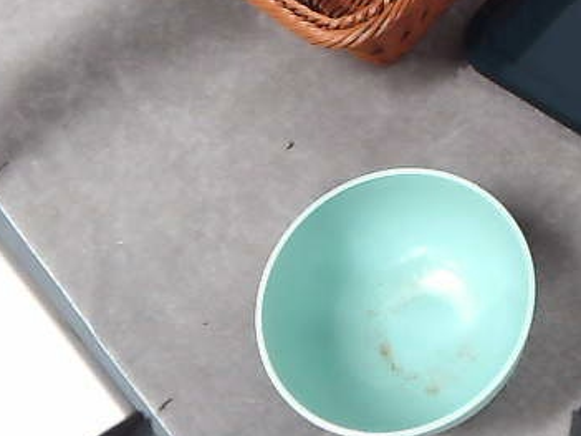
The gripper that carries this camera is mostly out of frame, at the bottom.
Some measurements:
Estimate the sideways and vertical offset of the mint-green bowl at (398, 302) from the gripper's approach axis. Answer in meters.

0.018 to the right, then 0.081 down

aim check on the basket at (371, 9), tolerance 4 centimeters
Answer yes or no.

no

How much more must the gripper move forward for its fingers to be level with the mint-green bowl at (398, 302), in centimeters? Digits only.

22.5

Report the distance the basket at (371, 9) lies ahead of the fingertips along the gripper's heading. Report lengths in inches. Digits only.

11.0

